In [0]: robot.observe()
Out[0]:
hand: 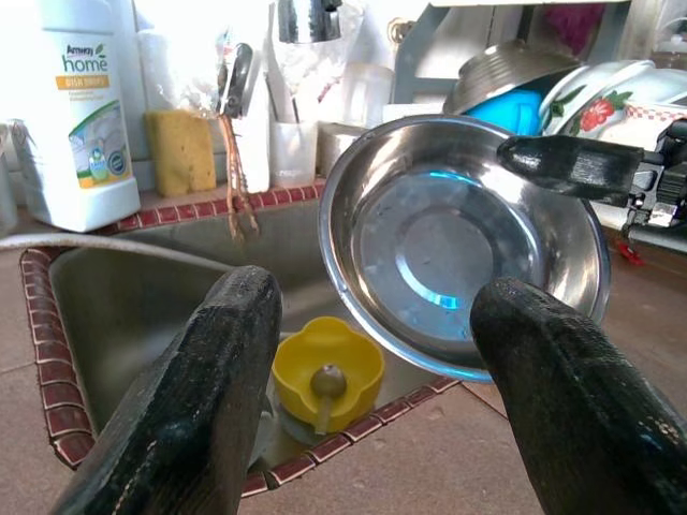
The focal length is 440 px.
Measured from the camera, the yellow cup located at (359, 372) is 44.2 centimetres away.
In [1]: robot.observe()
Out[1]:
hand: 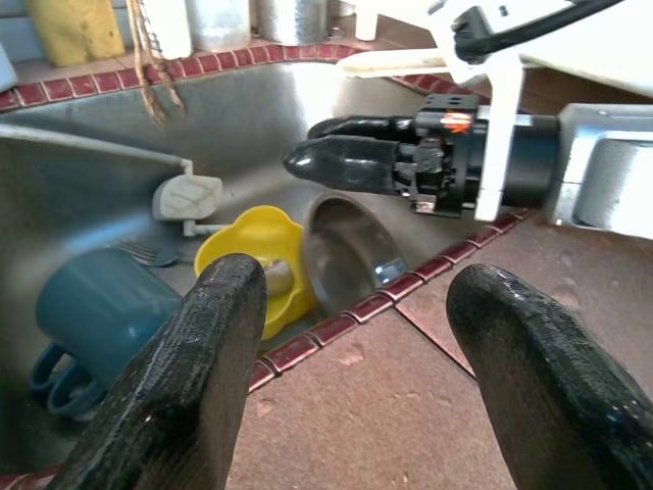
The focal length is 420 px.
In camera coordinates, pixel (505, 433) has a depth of 7.7 centimetres.
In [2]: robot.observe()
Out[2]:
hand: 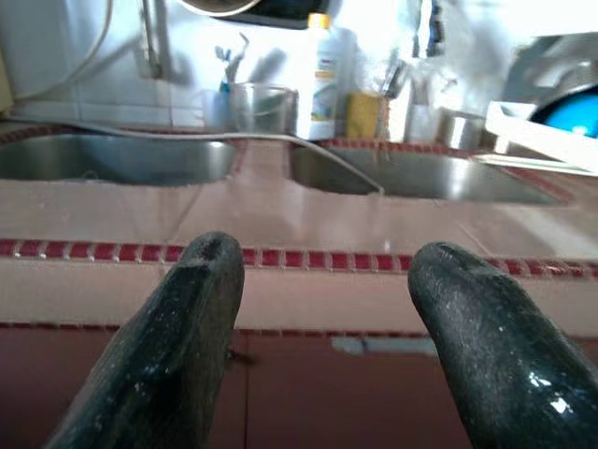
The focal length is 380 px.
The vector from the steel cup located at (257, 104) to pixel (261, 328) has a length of 48.3 centimetres.
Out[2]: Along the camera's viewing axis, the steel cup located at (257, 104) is 70.5 centimetres out.
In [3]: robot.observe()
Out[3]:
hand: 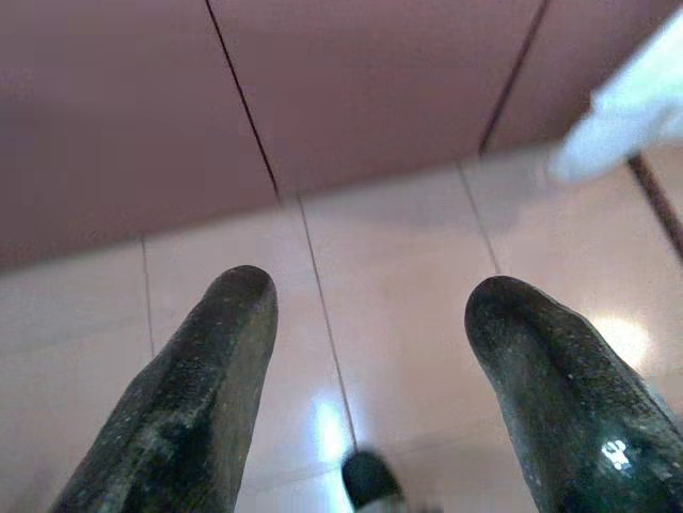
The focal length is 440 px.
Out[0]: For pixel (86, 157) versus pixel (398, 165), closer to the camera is pixel (398, 165).
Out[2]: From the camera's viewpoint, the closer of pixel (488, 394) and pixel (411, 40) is pixel (488, 394).
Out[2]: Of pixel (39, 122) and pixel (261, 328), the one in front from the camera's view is pixel (261, 328).
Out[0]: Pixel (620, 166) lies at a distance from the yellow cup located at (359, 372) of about 31.0 centimetres.
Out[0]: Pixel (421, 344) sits 20.3 centimetres from the camera.
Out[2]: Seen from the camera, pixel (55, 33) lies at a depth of 74.6 centimetres.
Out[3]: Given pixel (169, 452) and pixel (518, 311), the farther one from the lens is pixel (518, 311).
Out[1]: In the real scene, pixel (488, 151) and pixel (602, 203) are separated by 5.9 centimetres, point to point.
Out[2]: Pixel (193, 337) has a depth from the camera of 6.2 centimetres.
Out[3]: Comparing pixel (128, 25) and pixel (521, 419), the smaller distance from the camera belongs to pixel (521, 419).
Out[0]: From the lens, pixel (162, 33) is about 39.4 centimetres away.
